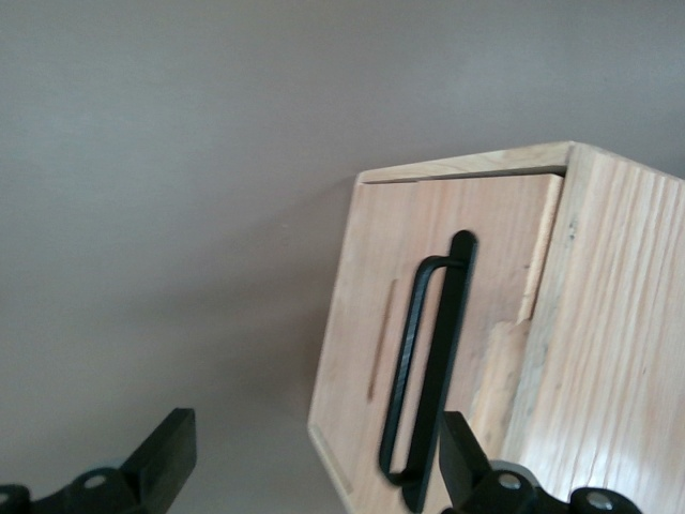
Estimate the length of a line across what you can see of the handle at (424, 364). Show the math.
Physical span ≈ 15.3 cm
Edge pixels: (400, 486), (447, 256)
Span in pixels = sqrt((447 - 400)^2 + (486 - 256)^2) = 235 px
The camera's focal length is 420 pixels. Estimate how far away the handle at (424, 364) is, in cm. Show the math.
Distance from the camera = focal length * physical span / span in pixels = 420 * 15.3 / 235 = 27.3 cm
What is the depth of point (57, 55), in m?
0.39
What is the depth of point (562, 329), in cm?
20.6
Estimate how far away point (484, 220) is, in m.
0.25
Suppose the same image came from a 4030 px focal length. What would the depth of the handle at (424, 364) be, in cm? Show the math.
Distance from the camera = focal length * physical span / span in pixels = 4030 * 15.3 / 235 = 262.4 cm
